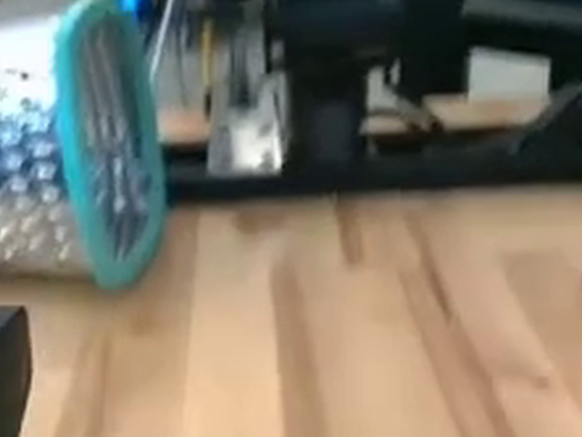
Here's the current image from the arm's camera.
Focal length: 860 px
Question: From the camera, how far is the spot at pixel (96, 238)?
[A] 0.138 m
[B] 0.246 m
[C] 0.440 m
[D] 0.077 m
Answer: [C]

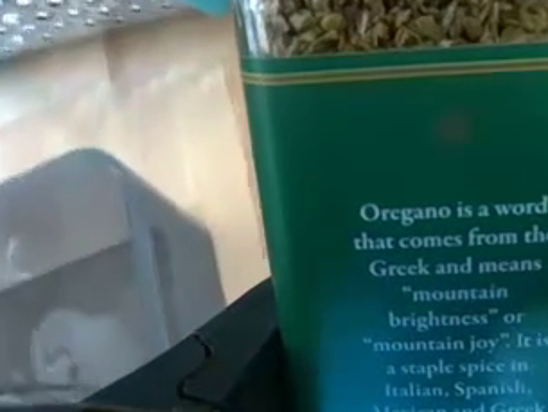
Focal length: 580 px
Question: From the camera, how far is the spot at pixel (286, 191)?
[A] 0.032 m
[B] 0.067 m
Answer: [B]

